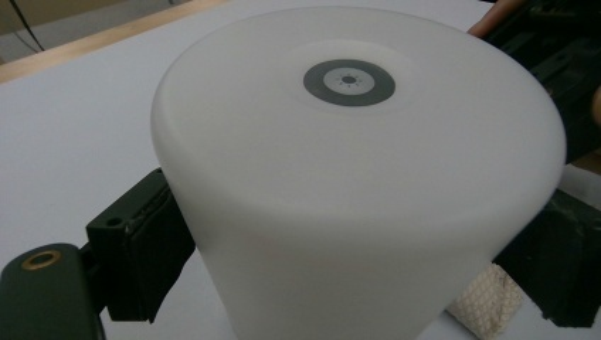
In camera coordinates, pixel [433, 80] has a depth of 65 mm.
Pixel [109, 121] is at a depth of 250 mm.
The estimated distance from pixel [109, 121] to pixel [540, 282] is 285 mm.
Comparing pixel [29, 132] and pixel [162, 199], the smaller distance from the camera belongs to pixel [162, 199].
From the viewpoint of this photo, pixel [540, 282] is 71 mm away.
The actual distance between pixel [54, 187] and pixel [98, 146] is close to 42 mm.
In camera coordinates, pixel [98, 146] has a depth of 230 mm.
